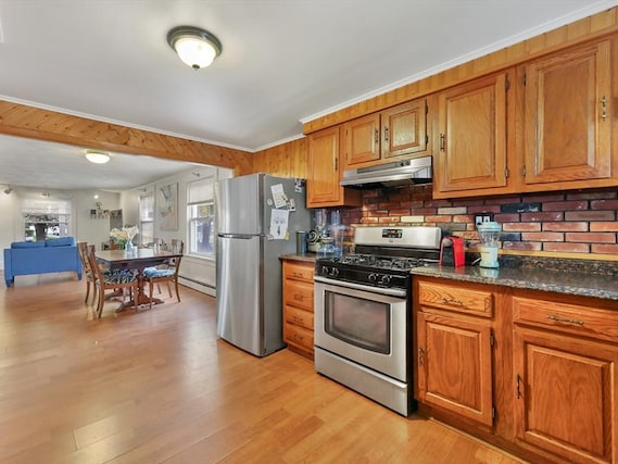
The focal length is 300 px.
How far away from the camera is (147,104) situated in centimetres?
265

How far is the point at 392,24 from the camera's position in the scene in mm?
1709

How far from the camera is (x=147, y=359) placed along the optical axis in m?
2.64

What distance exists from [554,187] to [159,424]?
2706 mm

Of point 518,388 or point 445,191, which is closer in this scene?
point 518,388

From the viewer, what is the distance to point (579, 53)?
1.67m

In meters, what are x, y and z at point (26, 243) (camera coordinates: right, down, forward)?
(-5.85, 0.25, 5.88)

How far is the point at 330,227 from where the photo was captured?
312 centimetres

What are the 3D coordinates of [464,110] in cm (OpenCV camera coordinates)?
(103, -81, 204)

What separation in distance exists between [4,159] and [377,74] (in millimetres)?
6266

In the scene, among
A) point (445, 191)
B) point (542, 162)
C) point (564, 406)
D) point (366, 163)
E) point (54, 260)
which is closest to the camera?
point (564, 406)

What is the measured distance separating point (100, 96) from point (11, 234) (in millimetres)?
8417

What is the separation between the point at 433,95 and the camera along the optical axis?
218cm

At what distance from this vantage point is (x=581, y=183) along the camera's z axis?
5.49 feet

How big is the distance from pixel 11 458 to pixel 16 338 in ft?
7.22

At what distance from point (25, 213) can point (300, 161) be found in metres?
8.98

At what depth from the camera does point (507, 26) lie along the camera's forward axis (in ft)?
5.76

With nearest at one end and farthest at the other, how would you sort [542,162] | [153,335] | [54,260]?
[542,162] → [153,335] → [54,260]

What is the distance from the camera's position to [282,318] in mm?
2930

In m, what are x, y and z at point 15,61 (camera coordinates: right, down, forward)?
(-1.99, -1.16, 1.93)

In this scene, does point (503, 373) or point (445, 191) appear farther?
point (445, 191)

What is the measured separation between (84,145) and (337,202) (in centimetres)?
257

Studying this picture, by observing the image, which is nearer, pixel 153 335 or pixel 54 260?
pixel 153 335
